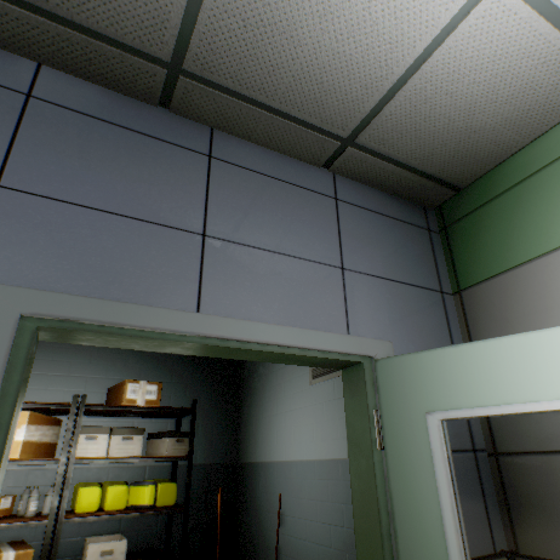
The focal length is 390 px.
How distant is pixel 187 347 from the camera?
1.70 m

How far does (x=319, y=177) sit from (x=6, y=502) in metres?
3.97

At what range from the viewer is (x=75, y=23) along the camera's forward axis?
5.52ft

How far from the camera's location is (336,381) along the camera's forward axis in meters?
3.53

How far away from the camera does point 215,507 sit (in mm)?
4839

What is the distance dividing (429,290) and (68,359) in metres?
4.27

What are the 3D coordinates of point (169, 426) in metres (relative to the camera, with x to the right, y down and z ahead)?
(-1.39, 1.86, 4.97)

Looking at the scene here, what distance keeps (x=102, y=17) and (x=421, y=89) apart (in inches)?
58.4

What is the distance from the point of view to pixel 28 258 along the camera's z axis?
58.6 inches

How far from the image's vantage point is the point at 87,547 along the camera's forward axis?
11.7ft

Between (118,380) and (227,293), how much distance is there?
3.76m

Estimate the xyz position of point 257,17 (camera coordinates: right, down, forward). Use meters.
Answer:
(-0.09, -1.10, 1.64)

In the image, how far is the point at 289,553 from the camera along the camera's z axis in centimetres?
369

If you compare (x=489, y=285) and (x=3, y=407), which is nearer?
(x=3, y=407)

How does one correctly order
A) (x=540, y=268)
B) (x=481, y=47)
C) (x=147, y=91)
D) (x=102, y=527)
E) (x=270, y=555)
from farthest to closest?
(x=102, y=527), (x=270, y=555), (x=540, y=268), (x=147, y=91), (x=481, y=47)

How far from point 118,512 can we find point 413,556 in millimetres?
3265

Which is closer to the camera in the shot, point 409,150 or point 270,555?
point 409,150

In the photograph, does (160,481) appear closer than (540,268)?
No

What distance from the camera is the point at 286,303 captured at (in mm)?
1945

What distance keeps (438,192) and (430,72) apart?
996 millimetres

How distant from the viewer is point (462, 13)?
64.1 inches

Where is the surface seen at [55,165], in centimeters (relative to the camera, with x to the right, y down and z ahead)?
(-94, -48, 168)

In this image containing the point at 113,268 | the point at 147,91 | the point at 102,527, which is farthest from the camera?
the point at 102,527
